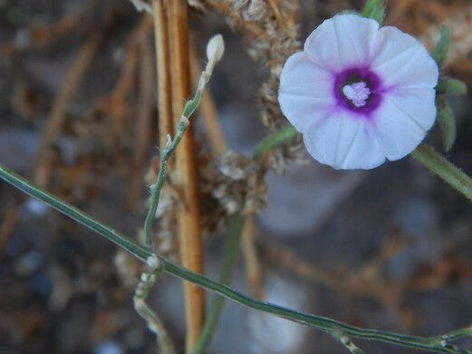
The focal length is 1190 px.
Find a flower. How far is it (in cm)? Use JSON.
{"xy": [359, 92], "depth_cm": 15.1}
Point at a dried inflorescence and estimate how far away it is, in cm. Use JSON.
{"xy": [230, 188], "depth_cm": 16.8}
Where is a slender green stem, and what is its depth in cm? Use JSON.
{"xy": [217, 299], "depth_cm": 16.8}
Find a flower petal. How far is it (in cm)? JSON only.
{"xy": [304, 91], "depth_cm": 14.8}
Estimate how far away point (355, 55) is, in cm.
14.9
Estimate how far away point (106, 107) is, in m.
0.225
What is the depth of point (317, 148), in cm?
14.8
